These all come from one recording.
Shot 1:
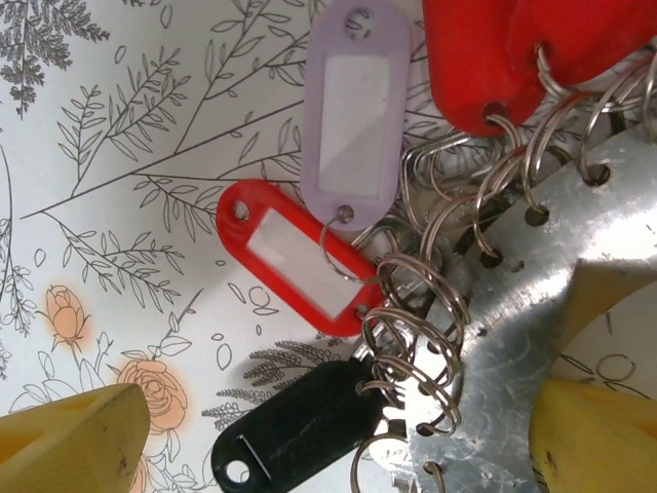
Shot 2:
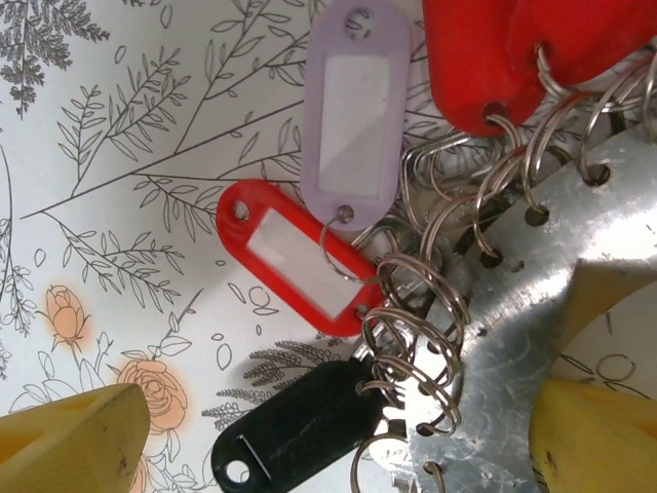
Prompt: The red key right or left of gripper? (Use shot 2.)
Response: right

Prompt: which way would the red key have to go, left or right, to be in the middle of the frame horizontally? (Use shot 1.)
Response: left

